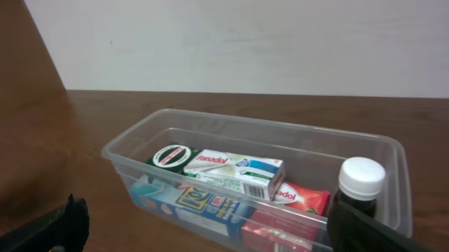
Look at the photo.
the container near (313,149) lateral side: Right.
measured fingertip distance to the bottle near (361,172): 6 in.
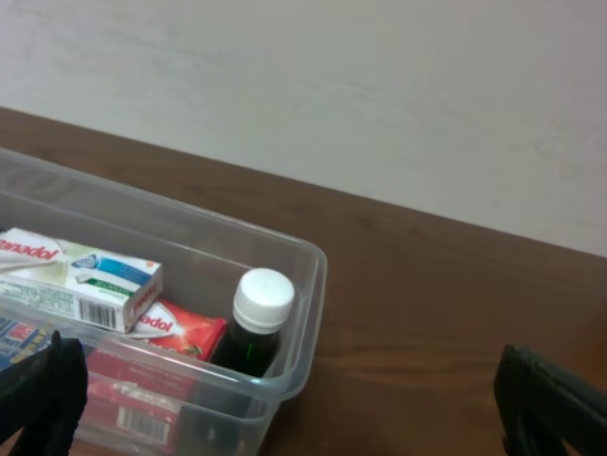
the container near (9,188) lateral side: Left.
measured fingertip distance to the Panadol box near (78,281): 8 in.
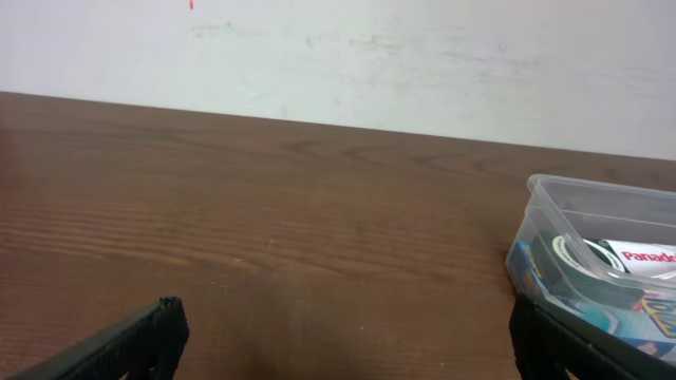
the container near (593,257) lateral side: Right.
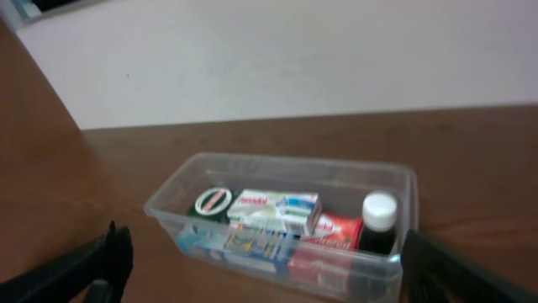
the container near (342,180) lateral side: Right.
